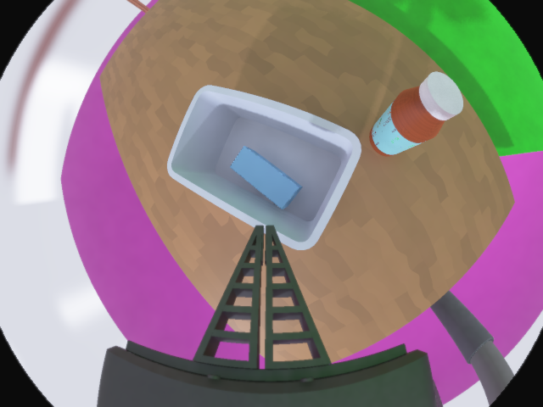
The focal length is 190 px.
From where the picture was taken, the bin located at (295,156) is about 0.222 m away.
From where the picture was taken, the block located at (265,177) is about 0.199 m away.
From where the picture was taken, the bottle located at (417,115) is about 0.090 m away.
